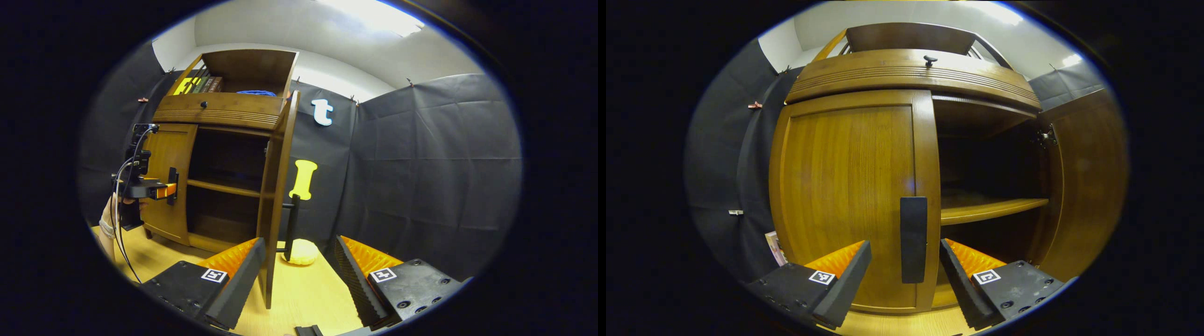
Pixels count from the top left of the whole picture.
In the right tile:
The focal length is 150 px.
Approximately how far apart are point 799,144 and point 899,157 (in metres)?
0.15

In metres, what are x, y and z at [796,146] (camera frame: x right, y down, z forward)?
(-0.156, -0.038, 0.174)

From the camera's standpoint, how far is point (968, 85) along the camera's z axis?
191mm

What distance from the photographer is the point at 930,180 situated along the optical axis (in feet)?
0.57

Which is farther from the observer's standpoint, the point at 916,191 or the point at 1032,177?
the point at 1032,177

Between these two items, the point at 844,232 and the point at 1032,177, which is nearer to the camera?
the point at 844,232

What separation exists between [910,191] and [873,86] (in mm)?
174

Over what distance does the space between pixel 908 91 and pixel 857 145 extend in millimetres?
116

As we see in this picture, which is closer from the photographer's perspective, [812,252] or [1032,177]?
[812,252]

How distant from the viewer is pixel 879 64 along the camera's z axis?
0.612 ft

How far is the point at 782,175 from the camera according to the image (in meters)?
0.17

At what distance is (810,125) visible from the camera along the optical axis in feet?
0.58

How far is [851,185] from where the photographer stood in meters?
0.17

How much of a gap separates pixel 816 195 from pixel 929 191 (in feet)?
0.48

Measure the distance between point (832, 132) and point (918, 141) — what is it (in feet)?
0.38

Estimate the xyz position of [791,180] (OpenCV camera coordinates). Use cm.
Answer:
(-16.0, 1.8, 16.9)

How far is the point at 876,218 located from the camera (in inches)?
6.68

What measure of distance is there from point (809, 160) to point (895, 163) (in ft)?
0.39

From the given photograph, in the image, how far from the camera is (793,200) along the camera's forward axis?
0.547ft

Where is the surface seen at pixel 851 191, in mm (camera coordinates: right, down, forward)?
(-64, 31, 172)

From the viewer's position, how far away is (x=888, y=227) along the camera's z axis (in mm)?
169
